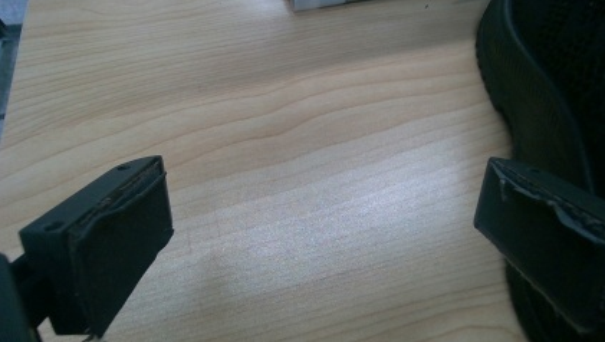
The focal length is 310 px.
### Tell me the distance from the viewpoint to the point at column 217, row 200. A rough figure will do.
I'd say 135 millimeters.

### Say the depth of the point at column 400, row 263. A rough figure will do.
Around 125 millimeters.

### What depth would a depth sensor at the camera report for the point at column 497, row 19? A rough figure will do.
Close to 169 millimeters.

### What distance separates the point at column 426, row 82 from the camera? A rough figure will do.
176 millimeters or so.

